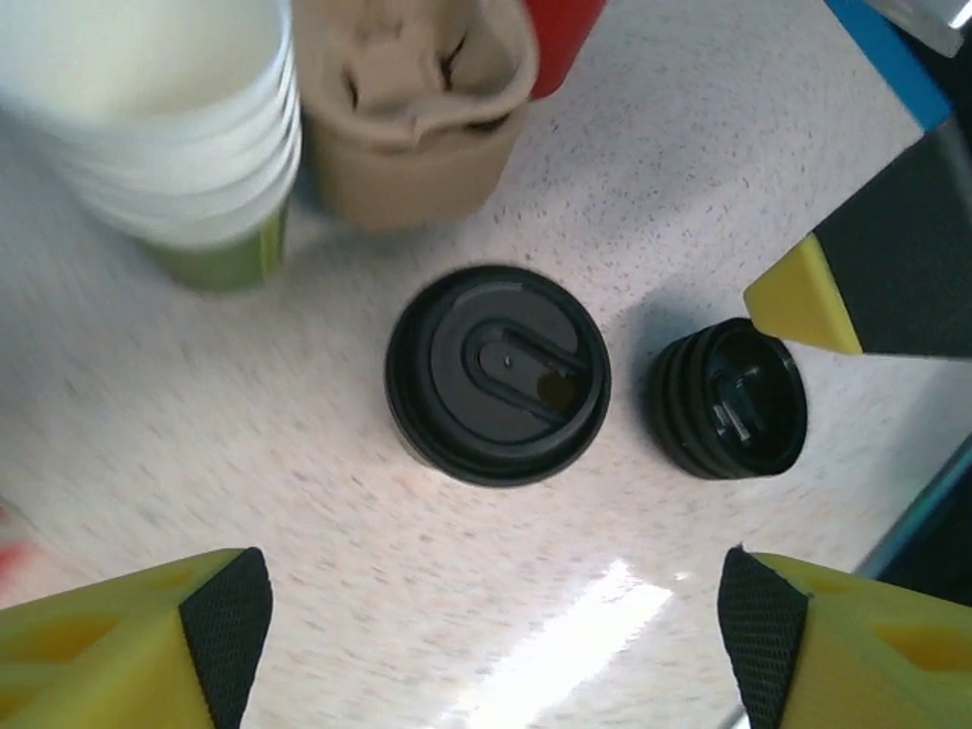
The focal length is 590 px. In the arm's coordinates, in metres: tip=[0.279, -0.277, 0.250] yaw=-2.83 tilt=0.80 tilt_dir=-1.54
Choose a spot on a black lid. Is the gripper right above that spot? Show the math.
Black lid: at (497, 368)
Where the gripper would land: (376, 551)
Offset right in the picture ≈ 0.030 m
Offset up in the picture ≈ 0.067 m
Picture right, in the arm's axes = (cos(yaw), sin(yaw)) = (cos(-2.83), sin(-2.83)) = (-0.952, -0.307)
Picture up, in the arm's axes = (-sin(yaw), cos(yaw)) = (0.307, -0.952)
Move = offset right · picture right + offset up · picture up = 0.030 · (-0.952, -0.307) + 0.067 · (0.307, -0.952) = (-0.008, -0.073) m
Goal = tip + move = (0.279, -0.277) + (-0.008, -0.073) = (0.271, -0.350) m
Length of the move = √((-0.008)² + (-0.073)²) = 0.073 m
Lined up (within 0.02 m)? 0.073 ≥ 0.02, so no
